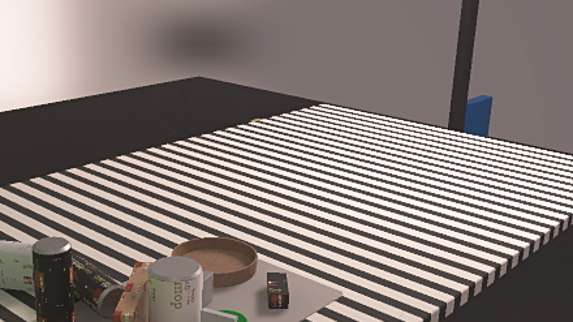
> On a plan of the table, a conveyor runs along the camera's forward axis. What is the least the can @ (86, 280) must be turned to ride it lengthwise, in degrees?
around 45°
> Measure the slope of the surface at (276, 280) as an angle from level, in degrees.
around 0°
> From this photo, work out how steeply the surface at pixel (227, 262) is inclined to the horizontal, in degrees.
around 0°
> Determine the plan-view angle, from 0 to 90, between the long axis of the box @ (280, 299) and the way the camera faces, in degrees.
around 4°
